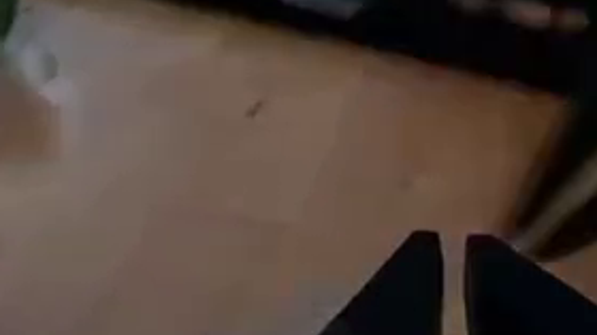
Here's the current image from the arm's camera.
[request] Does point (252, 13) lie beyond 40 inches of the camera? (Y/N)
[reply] N
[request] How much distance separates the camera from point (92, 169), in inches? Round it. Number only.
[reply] 13
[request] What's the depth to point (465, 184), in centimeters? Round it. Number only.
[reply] 35
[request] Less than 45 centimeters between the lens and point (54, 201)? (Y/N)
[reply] Y
